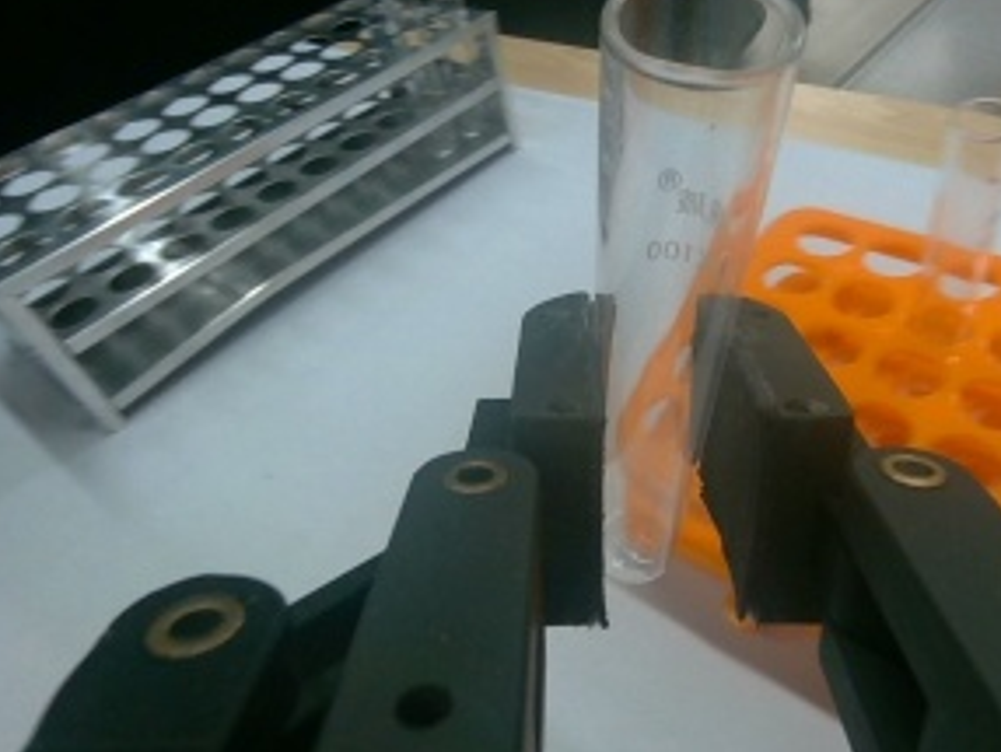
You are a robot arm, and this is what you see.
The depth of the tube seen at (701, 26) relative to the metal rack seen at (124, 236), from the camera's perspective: closer.
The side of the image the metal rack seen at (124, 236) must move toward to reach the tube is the right.
